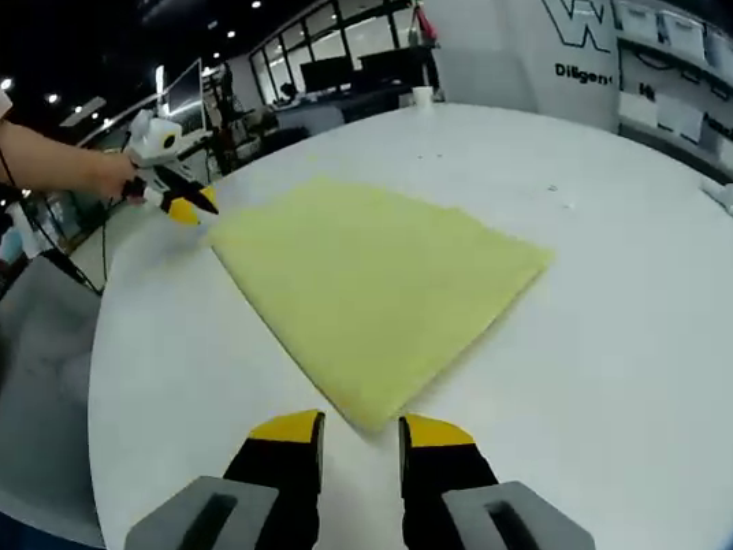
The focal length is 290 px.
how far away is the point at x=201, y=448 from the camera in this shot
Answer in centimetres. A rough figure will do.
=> approximately 15 centimetres
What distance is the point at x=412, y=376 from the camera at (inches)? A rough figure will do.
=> approximately 6 inches
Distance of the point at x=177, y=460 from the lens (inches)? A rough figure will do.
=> approximately 5 inches
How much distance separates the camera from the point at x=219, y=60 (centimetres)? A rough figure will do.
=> approximately 425 centimetres
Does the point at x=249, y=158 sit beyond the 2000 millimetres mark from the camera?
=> yes
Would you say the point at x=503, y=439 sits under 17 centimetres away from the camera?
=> yes
